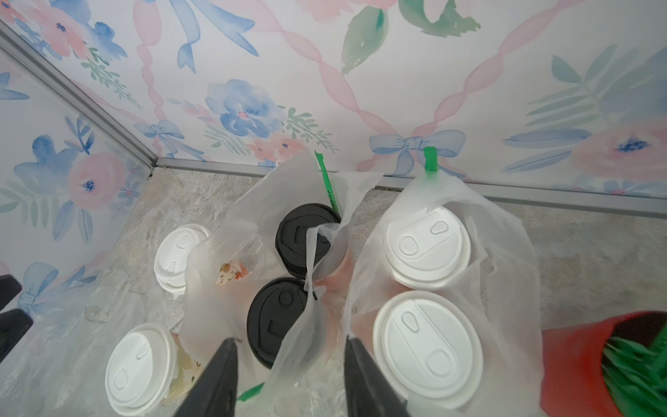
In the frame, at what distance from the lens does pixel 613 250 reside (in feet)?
1.418

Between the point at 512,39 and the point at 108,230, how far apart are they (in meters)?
0.870

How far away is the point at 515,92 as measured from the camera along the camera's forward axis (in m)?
0.364

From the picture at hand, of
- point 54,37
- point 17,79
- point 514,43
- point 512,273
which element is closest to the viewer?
point 512,273

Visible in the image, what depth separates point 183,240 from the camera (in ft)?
1.133

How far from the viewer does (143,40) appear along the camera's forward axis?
382mm

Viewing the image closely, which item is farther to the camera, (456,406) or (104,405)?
(104,405)

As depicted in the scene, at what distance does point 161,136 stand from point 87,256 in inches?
13.00

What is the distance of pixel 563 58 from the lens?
0.322 meters

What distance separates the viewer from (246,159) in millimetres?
616

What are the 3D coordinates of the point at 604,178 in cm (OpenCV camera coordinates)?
(39.0, -4.3, 45.8)

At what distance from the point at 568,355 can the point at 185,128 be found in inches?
26.82

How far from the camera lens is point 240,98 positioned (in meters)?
0.453

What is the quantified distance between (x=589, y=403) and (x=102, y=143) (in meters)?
0.908

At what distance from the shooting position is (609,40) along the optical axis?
0.988ft

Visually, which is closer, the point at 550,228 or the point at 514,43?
the point at 514,43

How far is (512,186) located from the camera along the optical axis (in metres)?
0.507

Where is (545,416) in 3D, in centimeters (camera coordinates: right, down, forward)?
(24.7, 22.9, 37.2)

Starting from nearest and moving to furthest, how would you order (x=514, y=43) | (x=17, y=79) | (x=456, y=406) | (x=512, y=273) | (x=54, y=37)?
(x=512, y=273), (x=456, y=406), (x=514, y=43), (x=54, y=37), (x=17, y=79)

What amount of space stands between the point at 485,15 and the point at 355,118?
0.655 ft

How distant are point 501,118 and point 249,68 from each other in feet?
1.192

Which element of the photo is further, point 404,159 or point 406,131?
point 404,159

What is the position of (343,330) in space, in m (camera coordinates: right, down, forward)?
(0.006, 0.091, 0.226)
